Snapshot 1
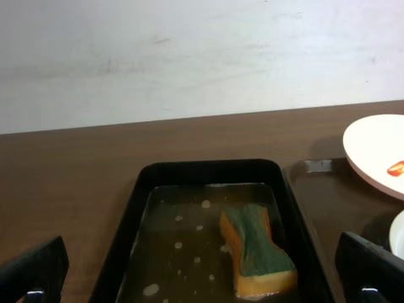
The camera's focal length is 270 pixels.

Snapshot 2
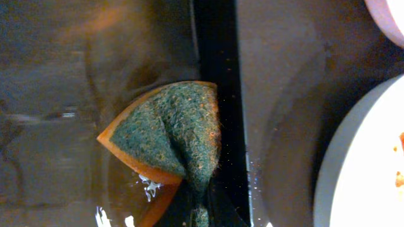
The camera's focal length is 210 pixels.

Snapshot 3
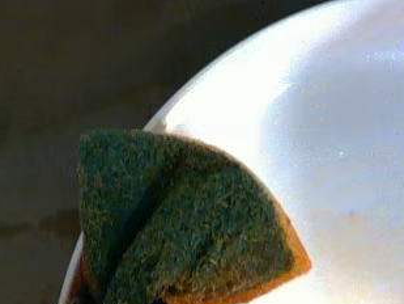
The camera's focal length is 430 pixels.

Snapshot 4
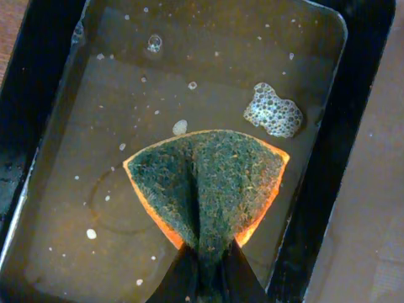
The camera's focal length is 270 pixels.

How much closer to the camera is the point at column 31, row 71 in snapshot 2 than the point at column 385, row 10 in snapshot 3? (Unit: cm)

3.1 centimetres.

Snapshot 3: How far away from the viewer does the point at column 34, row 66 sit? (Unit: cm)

Approximately 11.8 centimetres.

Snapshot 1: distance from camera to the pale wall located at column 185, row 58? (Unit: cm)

Approximately 57.0 centimetres.

